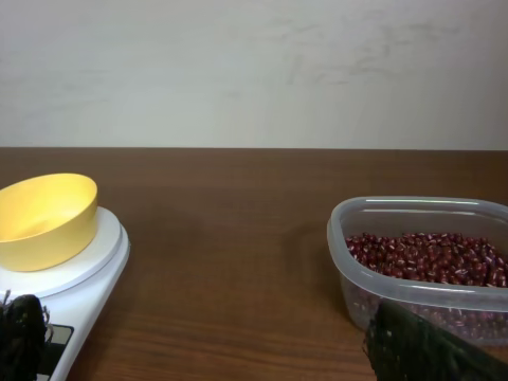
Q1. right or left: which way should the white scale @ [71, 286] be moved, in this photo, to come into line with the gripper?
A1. right

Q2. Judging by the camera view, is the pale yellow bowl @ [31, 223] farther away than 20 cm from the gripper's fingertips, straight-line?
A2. yes

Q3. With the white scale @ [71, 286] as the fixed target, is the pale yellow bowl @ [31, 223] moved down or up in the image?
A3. down

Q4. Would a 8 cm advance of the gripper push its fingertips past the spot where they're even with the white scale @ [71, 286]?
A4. no

